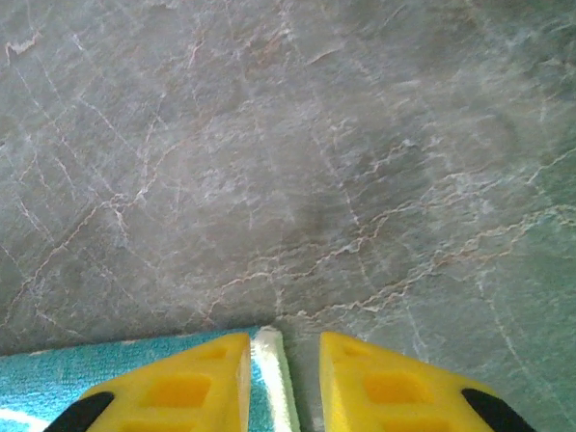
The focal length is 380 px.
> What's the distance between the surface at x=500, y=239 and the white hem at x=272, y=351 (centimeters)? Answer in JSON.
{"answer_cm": 7.5}
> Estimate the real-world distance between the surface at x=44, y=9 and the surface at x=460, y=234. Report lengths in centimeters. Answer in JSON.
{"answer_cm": 15.5}
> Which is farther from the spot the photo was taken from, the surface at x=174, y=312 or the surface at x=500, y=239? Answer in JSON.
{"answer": "surface at x=174, y=312"}
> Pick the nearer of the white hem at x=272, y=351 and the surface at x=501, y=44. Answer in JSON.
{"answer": "surface at x=501, y=44"}
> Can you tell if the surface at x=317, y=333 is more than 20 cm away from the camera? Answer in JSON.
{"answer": false}
